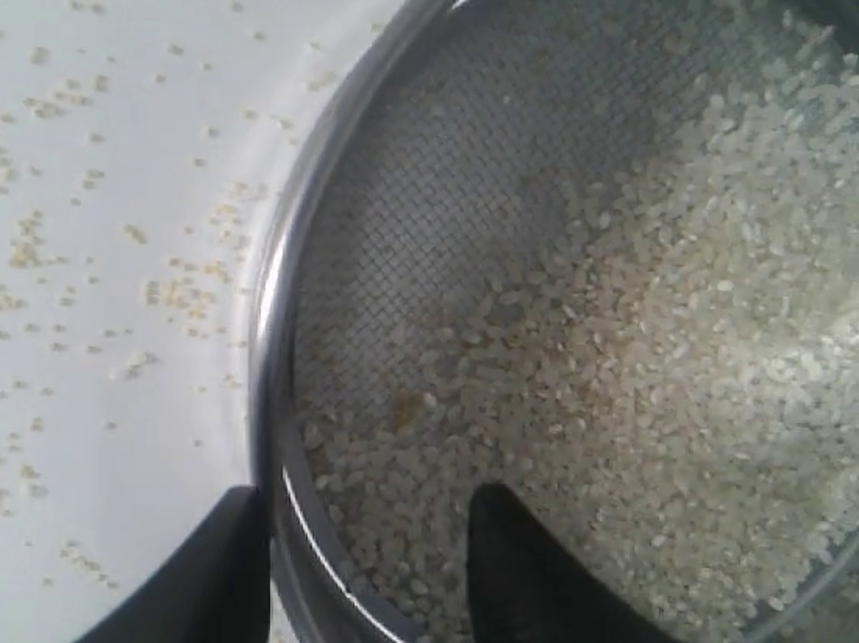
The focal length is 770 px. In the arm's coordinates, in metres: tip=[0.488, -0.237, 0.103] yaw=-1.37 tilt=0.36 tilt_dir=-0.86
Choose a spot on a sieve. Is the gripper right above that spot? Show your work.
Sieve: pixel (486, 99)
Where the gripper would land: (282, 430)
Gap right in the picture ≈ 0.049 m
Gap up in the picture ≈ 0.075 m
Picture right, in the arm's axes = (cos(yaw), sin(yaw)) = (cos(-1.37), sin(-1.37)) = (0.199, -0.980)
Picture up, in the arm's axes = (-sin(yaw), cos(yaw)) = (0.980, 0.199)
Move = gap right * picture right + gap up * picture up = 0.049 * (0.199, -0.980) + 0.075 * (0.980, 0.199) = (0.083, -0.033) m
Goal = tip + move = (0.488, -0.237) + (0.083, -0.033) = (0.571, -0.270) m
Length of the move = sqrt(0.083^2 + (-0.033)^2) = 0.089 m
Lined up (within 0.02 m)? 0.089 >= 0.02, so no
